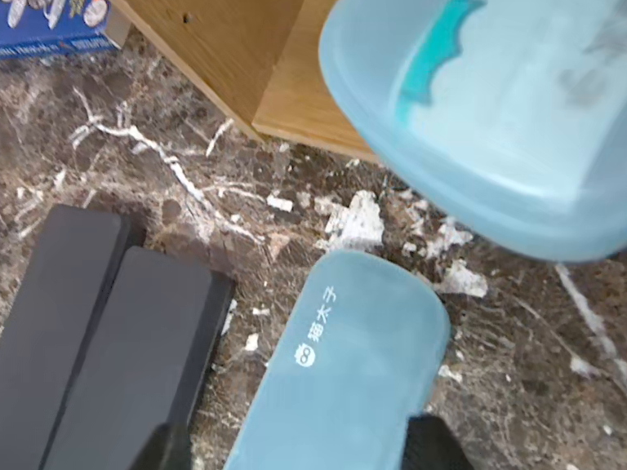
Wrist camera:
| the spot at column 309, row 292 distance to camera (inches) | 11.5 |
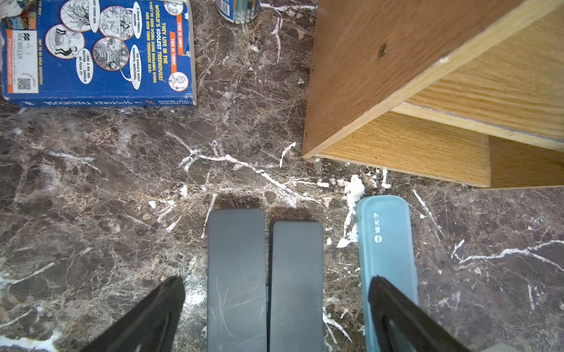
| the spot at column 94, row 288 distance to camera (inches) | 9.1 |
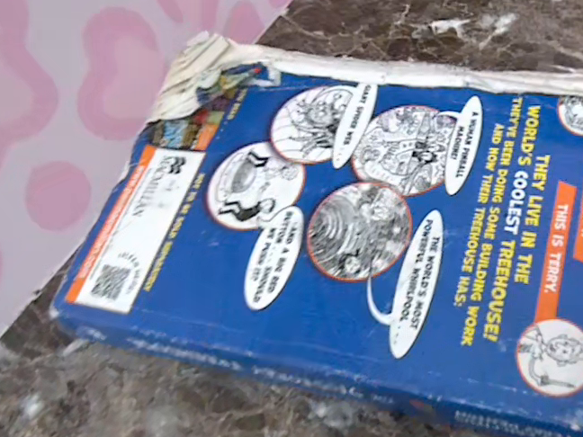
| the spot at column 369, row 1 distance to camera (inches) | 13.1 |
